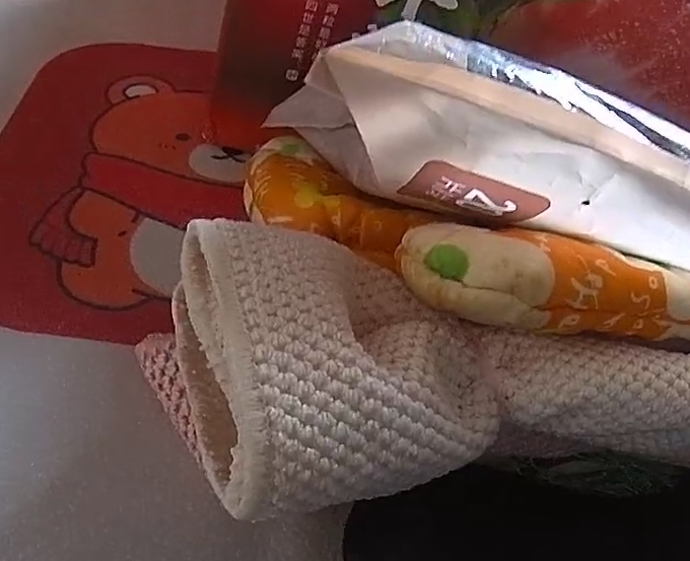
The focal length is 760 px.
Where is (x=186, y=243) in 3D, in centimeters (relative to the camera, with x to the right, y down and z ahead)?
(-3.8, -0.9, 18.1)

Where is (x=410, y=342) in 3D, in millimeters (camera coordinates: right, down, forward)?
(15, 14, 168)

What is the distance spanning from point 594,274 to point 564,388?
1.10 inches

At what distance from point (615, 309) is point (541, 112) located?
5.2 centimetres

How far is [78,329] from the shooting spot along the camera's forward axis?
0.722 feet

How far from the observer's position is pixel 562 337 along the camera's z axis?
177 millimetres

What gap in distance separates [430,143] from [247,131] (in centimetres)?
14.5

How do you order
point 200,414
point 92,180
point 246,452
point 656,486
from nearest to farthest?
point 246,452, point 200,414, point 656,486, point 92,180

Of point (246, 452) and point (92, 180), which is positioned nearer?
point (246, 452)

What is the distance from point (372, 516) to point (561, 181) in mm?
88

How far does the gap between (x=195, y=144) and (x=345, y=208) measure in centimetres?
11.2

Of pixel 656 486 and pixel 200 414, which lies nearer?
pixel 200 414

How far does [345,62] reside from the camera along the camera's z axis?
15.0cm

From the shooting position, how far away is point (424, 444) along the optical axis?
0.156 m

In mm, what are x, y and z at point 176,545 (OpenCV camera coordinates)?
(-44, 66, 180)

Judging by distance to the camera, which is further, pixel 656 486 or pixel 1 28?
pixel 1 28

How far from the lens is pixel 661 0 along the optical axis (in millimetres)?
244

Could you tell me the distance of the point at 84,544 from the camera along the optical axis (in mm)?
174

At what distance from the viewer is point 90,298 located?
9.06 inches

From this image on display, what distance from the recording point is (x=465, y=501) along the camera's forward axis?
0.182 m

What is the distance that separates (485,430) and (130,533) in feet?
0.304

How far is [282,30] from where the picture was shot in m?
0.260

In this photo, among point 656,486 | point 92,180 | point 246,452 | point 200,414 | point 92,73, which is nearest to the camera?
point 246,452
